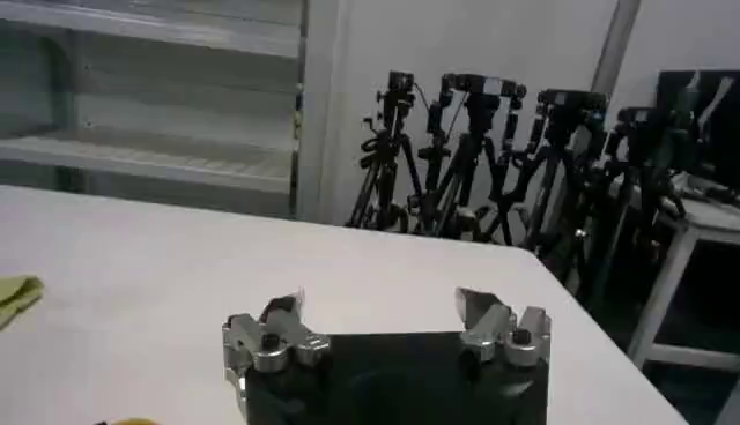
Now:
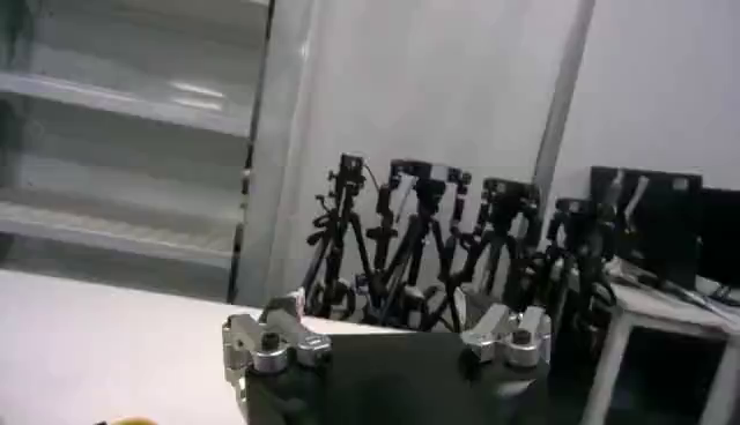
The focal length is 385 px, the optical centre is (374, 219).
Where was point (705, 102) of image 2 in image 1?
out of view
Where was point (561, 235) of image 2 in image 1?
[623, 148]
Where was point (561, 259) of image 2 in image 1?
[621, 175]
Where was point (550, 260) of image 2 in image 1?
[609, 176]
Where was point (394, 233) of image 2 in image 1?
[446, 153]
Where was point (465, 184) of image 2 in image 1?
[519, 98]
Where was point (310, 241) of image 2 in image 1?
[362, 165]
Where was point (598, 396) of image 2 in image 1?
[653, 309]
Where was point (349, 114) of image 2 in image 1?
[392, 29]
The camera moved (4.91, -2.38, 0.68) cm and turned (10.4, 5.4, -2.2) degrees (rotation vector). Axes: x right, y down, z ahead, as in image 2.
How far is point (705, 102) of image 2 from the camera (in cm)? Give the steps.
In image 1: out of view, so can't triangulate
Estimated depth ≈ 168.9 cm
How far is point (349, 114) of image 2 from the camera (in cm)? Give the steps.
In image 1: (392, 29)
Lens distortion: small
With the camera's turn undone = (392, 29) rotated by (-10.4, -5.4, 2.2) degrees = (361, 110)
Disparity in x = 361 − 349 = 12 px
Pixels from centre = 361 − 374 = -13 px
Depth = (focal length × move right − pixels from centre × move ahead) / disparity = (385 × 4.91 − (-13) × 0.68) / 12 = (1890.35 − (-8.84)) / 12 = 1899.19 / 12 = 158.3 cm
